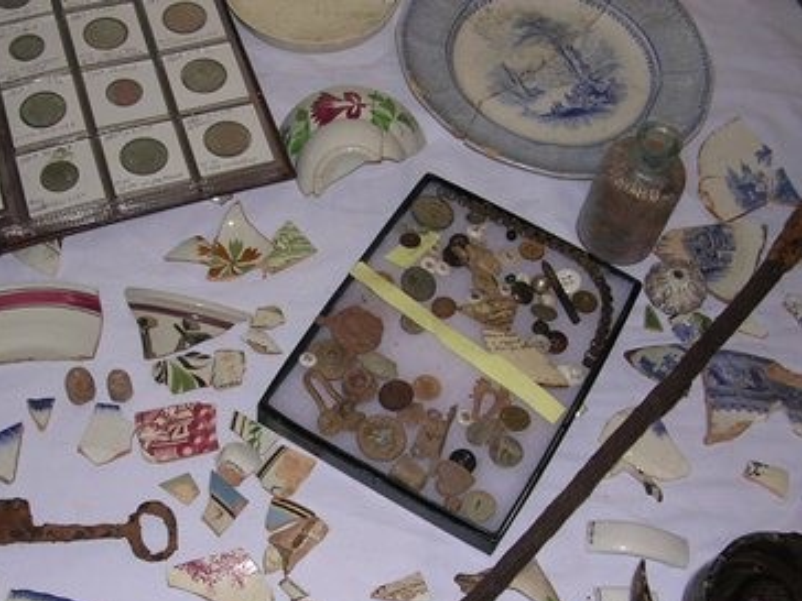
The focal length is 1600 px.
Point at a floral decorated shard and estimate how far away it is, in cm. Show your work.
Pixel: (225, 582)
Edge pixels: (170, 569), (272, 593)
Size in the image = √((272 - 170)² + (593 - 569)²) = 105 px
True size ≈ 5.7 cm
Distance from the camera = focal length · true size / size in the image = 1600 · 5.7 / 105 = 86.9 cm
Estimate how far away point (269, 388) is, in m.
0.904
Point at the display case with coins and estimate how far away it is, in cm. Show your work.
Pixel: (450, 359)
Edge pixels: (349, 470), (560, 241)
Size in the image = √((560 - 349)² + (470 - 241)²) = 311 px
True size ≈ 18.1 cm
Distance from the camera = focal length · true size / size in the image = 1600 · 18.1 / 311 = 93.1 cm
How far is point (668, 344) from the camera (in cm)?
95.2
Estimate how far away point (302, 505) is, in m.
0.891
